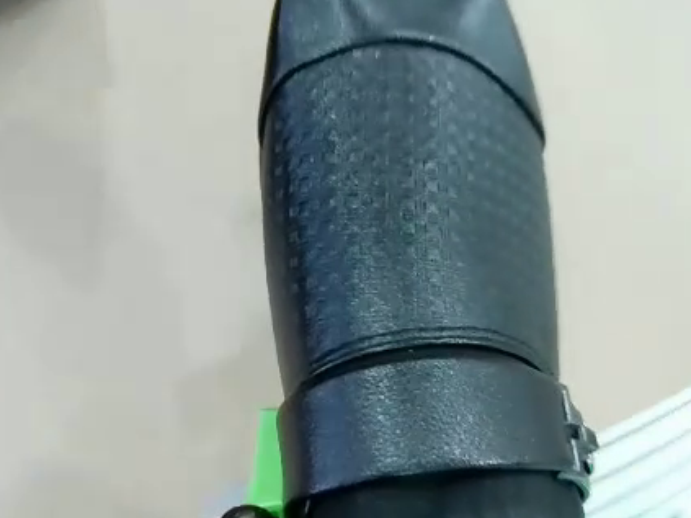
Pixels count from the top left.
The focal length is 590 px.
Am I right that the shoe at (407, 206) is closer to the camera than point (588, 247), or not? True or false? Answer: true
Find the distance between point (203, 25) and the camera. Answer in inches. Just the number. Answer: 11.8
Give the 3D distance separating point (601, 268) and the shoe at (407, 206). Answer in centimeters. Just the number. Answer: 26.0
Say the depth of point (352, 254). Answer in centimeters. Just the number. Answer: 11.5
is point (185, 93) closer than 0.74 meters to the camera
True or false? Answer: true
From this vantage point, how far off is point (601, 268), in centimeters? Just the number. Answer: 33.3
